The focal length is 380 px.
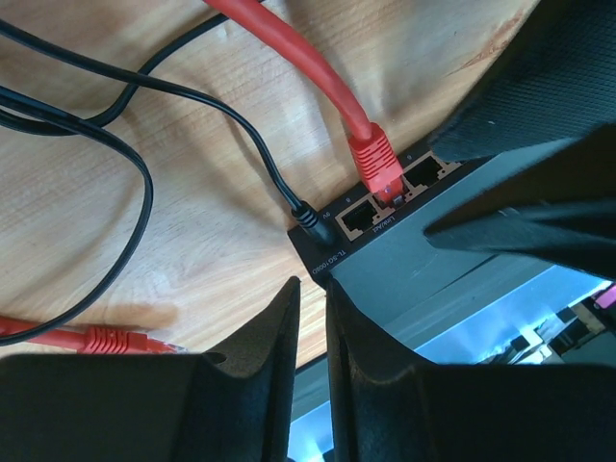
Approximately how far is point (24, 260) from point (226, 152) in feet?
0.217

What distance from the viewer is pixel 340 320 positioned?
0.328 feet

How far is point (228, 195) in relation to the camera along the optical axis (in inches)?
4.91

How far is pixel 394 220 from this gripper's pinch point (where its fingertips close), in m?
0.041

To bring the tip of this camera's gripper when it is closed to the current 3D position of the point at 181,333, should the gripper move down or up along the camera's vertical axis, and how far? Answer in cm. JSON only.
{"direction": "down", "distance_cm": 2.7}

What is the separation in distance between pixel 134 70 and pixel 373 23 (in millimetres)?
63

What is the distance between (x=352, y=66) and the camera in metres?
0.108

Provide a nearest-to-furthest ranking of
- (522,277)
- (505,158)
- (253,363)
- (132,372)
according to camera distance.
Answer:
(132,372) < (253,363) < (505,158) < (522,277)

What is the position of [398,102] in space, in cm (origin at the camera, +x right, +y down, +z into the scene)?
(2.9, -4.5, 12.7)

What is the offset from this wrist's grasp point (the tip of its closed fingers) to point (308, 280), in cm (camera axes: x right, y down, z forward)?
(-0.2, 0.4, 4.4)

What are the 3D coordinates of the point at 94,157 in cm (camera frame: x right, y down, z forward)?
(-5.6, -1.9, 9.4)

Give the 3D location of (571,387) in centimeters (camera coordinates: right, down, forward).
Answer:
(2.2, 1.3, 3.2)

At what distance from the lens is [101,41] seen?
76 millimetres

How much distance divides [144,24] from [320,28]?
0.138ft

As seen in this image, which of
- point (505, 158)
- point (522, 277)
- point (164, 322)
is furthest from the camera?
point (522, 277)

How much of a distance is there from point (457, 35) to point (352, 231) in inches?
2.89

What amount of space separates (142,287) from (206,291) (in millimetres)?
27

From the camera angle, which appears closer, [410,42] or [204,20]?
[204,20]

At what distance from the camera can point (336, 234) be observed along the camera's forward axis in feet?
0.470

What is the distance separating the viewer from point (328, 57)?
4.04 inches

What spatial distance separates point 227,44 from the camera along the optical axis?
0.088 m

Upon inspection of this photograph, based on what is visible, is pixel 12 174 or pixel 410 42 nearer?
pixel 12 174

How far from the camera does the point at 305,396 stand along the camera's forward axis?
1.140 ft

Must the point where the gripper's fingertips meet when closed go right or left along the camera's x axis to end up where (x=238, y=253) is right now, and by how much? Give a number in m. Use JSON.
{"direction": "left", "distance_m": 0.029}

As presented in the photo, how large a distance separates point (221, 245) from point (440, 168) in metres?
0.087

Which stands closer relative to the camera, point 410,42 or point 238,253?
point 410,42

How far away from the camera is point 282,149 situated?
12.0 cm
